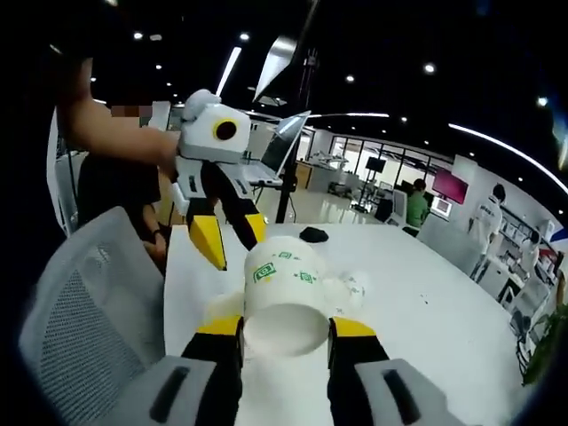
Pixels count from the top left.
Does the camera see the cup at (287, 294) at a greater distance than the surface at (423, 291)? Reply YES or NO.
NO
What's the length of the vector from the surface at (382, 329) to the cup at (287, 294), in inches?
approximately 13.2 inches
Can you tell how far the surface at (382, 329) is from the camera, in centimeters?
approximately 30.3 centimeters
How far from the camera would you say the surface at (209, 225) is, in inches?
approximately 6.3 inches
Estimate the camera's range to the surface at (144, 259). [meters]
approximately 0.266 meters
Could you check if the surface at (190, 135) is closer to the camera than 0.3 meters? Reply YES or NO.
YES
